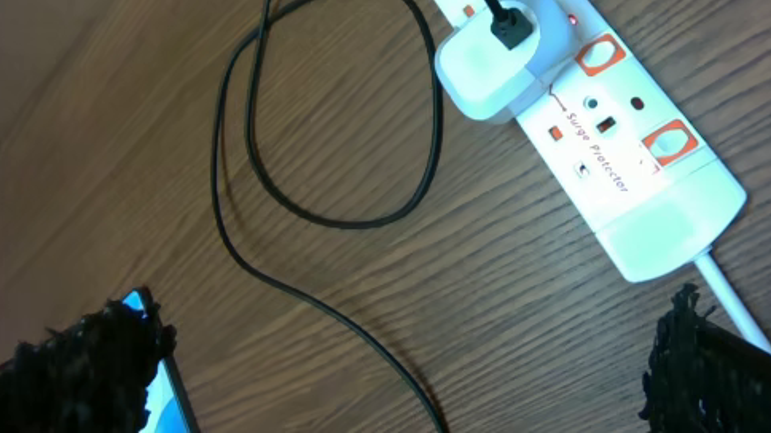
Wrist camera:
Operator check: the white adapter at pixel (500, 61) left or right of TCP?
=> The answer is right.
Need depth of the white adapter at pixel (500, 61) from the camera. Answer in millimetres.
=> Its depth is about 246 mm.
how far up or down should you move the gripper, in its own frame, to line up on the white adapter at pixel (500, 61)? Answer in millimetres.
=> 5 mm up relative to the gripper axis.
